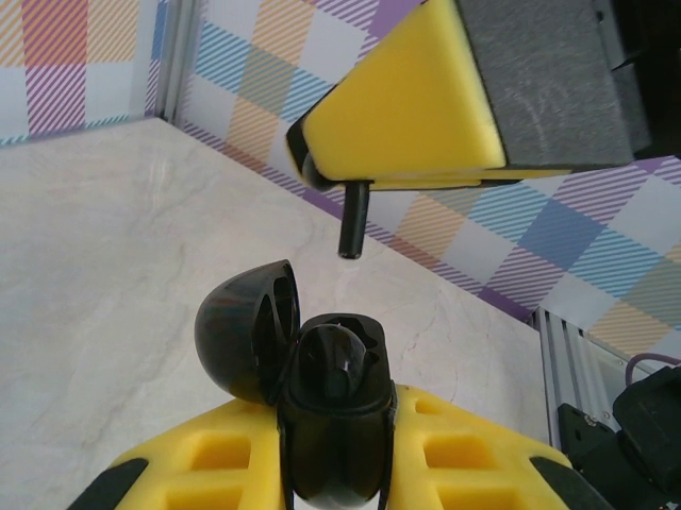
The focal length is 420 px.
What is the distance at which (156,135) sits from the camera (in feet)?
2.157

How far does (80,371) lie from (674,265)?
29.09 inches

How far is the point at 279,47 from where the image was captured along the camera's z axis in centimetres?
66.2

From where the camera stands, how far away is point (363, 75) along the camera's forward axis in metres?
0.084

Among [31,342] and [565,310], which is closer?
[31,342]

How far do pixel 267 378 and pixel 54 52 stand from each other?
2.085ft

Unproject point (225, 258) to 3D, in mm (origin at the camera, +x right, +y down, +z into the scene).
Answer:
(-127, 3, 486)

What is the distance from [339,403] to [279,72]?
0.698m

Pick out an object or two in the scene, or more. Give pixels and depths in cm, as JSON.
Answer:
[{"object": "black charging case", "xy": [338, 426], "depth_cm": 6.6}]

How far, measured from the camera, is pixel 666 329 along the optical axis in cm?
63.2

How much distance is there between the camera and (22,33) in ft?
1.580

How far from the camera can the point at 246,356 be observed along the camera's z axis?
0.068 metres

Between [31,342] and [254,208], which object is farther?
[254,208]

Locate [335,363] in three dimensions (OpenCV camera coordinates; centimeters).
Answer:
(0.0, 1.8, 6.9)

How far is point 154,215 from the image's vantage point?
1.640 feet

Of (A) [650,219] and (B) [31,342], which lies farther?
(A) [650,219]

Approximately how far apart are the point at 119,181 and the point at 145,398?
31.8 cm

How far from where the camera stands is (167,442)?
63mm
